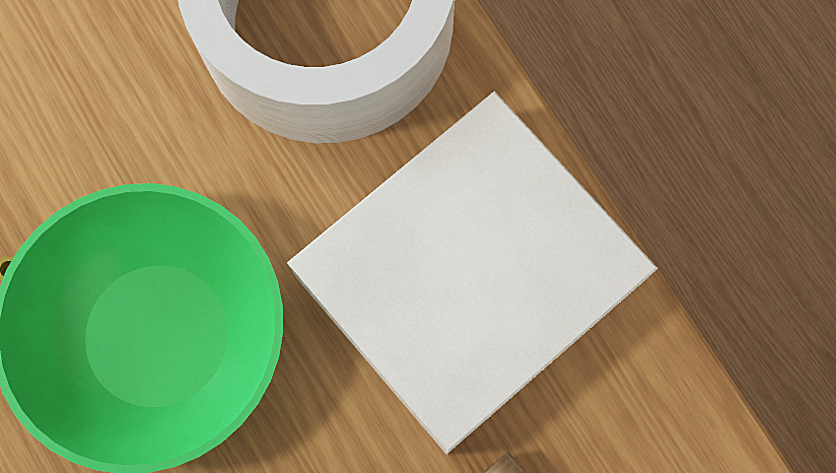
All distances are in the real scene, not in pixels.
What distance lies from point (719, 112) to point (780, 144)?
0.078 m

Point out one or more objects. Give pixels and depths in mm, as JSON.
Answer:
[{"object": "bowl", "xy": [138, 328], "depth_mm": 442}]

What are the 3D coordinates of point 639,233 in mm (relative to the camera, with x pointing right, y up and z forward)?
(251, 4, 1295)

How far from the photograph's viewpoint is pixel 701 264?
1287 mm

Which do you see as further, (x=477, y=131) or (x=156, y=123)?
(x=156, y=123)

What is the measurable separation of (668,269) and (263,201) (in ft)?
2.951

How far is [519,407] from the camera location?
0.439 meters

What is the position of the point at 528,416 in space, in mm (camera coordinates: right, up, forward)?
(43, -69, 438)

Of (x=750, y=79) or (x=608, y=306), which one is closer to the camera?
(x=608, y=306)

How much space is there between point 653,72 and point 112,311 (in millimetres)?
1000

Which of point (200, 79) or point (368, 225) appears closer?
point (368, 225)

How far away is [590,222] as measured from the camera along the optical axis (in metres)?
0.420

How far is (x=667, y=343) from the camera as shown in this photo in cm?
44.4

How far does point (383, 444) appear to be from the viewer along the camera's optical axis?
1.431 ft

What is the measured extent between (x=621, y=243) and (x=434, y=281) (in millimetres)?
70

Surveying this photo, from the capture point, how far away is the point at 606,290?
41.4cm

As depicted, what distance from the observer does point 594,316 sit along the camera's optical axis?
41.2cm

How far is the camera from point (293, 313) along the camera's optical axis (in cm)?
44.7
